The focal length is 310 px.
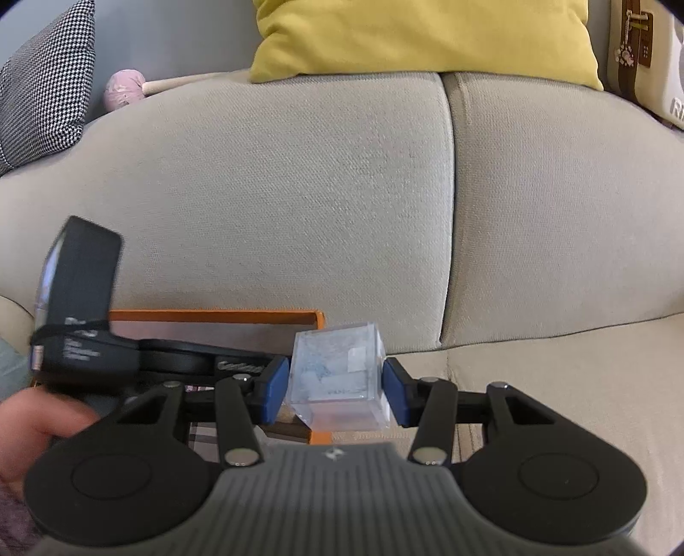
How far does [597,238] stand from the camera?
0.933 ft

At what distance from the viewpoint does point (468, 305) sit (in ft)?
1.114

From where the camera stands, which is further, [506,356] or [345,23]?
[506,356]

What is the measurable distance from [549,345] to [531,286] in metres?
0.079

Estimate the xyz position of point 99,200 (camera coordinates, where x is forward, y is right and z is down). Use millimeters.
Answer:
(279, -275, -109)

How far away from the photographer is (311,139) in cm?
26.0

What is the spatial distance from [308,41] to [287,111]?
7.9 cm

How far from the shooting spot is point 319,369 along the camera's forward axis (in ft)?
0.427

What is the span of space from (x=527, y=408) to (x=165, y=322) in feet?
0.894

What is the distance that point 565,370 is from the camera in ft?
0.953

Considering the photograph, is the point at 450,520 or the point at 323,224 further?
the point at 323,224

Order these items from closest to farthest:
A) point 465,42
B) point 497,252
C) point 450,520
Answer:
1. point 450,520
2. point 465,42
3. point 497,252

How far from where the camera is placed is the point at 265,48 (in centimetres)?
24.4

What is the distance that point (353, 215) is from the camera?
0.282 m

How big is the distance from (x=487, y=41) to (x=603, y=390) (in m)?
0.395

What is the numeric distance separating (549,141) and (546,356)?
239 mm

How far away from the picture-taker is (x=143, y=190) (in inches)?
10.77

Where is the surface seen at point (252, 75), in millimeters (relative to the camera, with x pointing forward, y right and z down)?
(253, -85, -219)

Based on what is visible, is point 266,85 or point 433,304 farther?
point 433,304

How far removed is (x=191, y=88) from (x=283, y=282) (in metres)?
0.237

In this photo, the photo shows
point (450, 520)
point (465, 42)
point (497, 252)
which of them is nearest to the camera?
point (450, 520)

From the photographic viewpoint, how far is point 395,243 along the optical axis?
0.296 m

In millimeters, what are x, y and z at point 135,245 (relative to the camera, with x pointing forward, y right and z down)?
(306, -229, -56)
